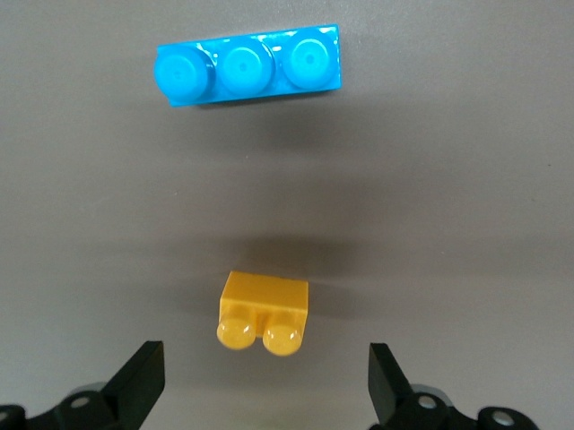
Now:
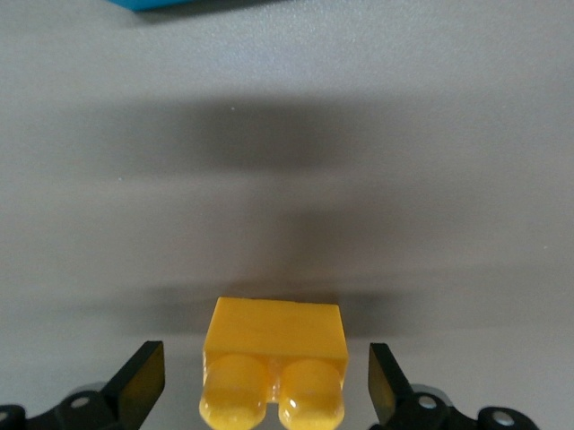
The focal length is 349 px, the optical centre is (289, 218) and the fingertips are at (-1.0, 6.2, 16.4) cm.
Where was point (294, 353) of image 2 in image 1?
[275, 307]
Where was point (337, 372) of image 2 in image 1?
[300, 321]
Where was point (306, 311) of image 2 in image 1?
[286, 284]
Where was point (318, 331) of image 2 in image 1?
[292, 297]
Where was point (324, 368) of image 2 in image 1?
[292, 318]
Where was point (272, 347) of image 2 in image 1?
[262, 303]
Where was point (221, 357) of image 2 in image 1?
[230, 305]
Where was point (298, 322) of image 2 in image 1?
[280, 290]
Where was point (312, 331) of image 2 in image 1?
[288, 296]
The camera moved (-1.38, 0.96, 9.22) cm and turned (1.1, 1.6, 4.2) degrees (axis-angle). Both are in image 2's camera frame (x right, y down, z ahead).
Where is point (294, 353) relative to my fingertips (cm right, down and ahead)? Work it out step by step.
Match in image 1: (275, 307)
Lens distortion: small
Corrected for the turn = (275, 307) rotated by (-1.1, -1.6, -4.2) degrees = (272, 315)
Parallax in y = 315 - 353 = -38 px
Pixels from centre = 315 - 218 = 97 px
Depth = (focal length · move down - pixels from centre · move ahead) / parallax = (349 · 0.96 - 97 · 9.22) / (-38) = (335.04 - 894.34) / (-38) = -559.3 / (-38) = 14.7 cm
Right of the camera = (x - centre x) · depth / focal length = (294 - 289) · 14.7 / 349 = 0.2 cm
Down from the camera = (y - centre y) · depth / focal length = (353 - 218) · 14.7 / 349 = 5.7 cm
From the fingertips = (right, down, depth) - fingertips = (0.2, 5.7, 14.7) - (-1.0, 6.2, 16.4) = (1.2, -0.5, -1.7) cm
Would closing now pinch that exact spot? yes
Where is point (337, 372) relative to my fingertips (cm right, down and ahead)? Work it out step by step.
Match in image 1: (300, 321)
Lens distortion: small
Corrected for the turn = (300, 321) rotated by (-1.1, -1.6, -4.2) degrees = (298, 328)
Parallax in y = 328 - 372 = -44 px
Pixels from centre = 328 - 218 = 110 px
Depth = (focal length · move down - pixels from centre · move ahead) / parallax = (349 · 0.96 - 110 · 9.22) / (-44) = (335.04 - 1014.2) / (-44) = -679.16 / (-44) = 15.4 cm
Right of the camera = (x - centre x) · depth / focal length = (337 - 289) · 15.4 / 349 = 2.1 cm
Down from the camera = (y - centre y) · depth / focal length = (372 - 218) · 15.4 / 349 = 6.8 cm
From the fingertips = (right, down, depth) - fingertips = (2.1, 6.8, 15.4) - (-1.0, 6.2, 16.4) = (3.1, 0.6, -1.0) cm
Would closing now pinch that exact spot? maybe
